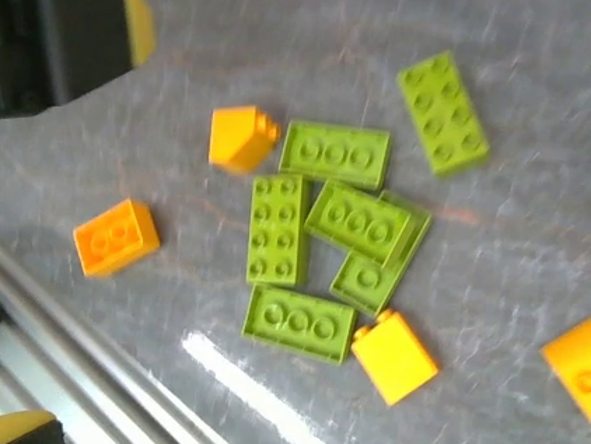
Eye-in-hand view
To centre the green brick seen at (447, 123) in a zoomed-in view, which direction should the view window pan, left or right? Right
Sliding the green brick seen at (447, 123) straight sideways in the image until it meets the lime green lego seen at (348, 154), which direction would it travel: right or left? Left
